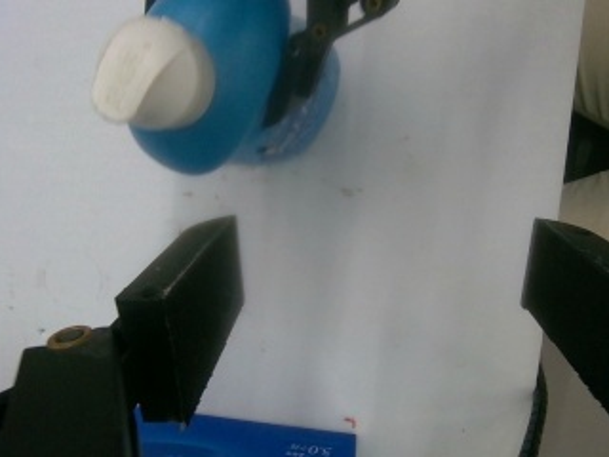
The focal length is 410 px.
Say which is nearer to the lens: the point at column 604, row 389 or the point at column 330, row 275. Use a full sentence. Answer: When the point at column 604, row 389 and the point at column 330, row 275 are compared by distance to the camera, the closer is the point at column 604, row 389.
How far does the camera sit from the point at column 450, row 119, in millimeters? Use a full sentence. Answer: The point at column 450, row 119 has a depth from the camera of 301 mm.
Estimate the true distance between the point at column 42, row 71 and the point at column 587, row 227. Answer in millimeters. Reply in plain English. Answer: Straight-line distance, the point at column 42, row 71 to the point at column 587, row 227: 526 mm.
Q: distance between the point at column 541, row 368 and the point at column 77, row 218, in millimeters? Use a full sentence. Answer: The point at column 541, row 368 and the point at column 77, row 218 sit about 398 mm from each other.
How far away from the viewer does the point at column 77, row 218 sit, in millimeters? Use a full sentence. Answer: The estimated depth of the point at column 77, row 218 from the camera is 349 mm.
